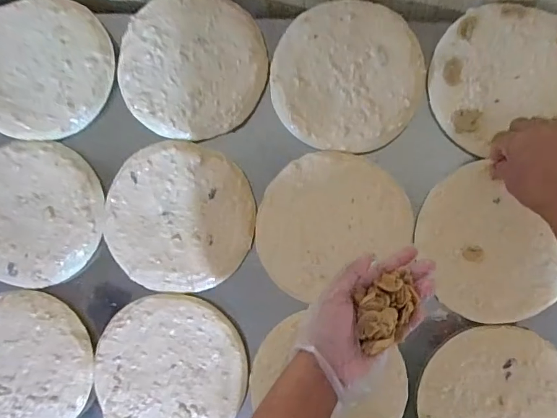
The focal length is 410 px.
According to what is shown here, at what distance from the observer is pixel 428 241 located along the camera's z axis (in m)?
0.511

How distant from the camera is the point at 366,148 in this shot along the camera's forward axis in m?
0.543

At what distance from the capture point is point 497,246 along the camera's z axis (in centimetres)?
49.5

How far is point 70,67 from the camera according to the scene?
0.621m

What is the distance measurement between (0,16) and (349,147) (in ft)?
1.740

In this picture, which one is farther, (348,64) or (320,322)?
(348,64)

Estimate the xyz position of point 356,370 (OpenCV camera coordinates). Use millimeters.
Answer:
(74, 152, 369)

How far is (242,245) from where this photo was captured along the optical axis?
0.568 metres

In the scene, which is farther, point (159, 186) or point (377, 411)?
point (159, 186)

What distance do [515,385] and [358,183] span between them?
32.9cm

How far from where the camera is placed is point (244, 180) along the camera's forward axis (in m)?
0.574

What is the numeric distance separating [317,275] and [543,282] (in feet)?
0.944

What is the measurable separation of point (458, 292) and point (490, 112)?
0.238 m

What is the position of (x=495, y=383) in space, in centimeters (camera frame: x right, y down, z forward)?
(27.7, 22.2, 47.7)

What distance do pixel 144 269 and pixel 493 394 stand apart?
48.6 centimetres

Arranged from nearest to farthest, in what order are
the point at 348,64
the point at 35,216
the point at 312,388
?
the point at 312,388, the point at 348,64, the point at 35,216

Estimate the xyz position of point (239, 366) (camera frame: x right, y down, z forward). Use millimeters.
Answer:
(-50, 212, 547)

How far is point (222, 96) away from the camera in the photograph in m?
0.582

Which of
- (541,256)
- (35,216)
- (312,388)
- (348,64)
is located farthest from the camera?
(35,216)

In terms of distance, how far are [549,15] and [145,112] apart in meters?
0.549

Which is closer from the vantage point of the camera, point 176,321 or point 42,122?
point 176,321

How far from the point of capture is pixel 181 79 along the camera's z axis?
0.593 metres

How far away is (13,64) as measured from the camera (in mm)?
649
